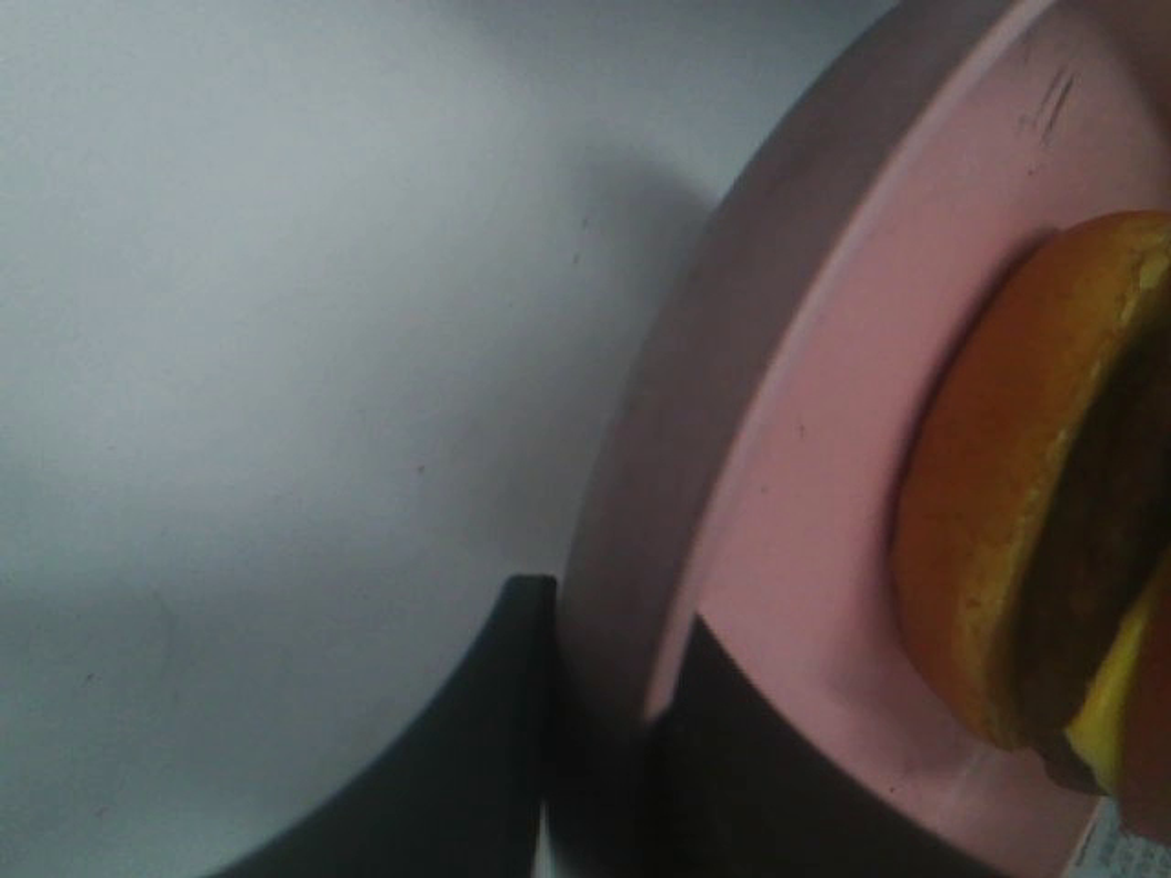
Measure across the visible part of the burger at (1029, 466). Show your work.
True size: about 7.2 cm
Edges: (1029, 256), (1029, 747)
Size in the image = 747 - 256 = 491 px
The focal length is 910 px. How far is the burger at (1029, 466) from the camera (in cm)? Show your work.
Depth = focal length * true size / size in the image = 910 * 7.2 / 491 = 13.3 cm
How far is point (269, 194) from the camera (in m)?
0.19
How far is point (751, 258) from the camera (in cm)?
8.2
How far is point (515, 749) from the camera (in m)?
0.08
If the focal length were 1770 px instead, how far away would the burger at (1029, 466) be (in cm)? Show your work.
Depth = focal length * true size / size in the image = 1770 * 7.2 / 491 = 26.0 cm
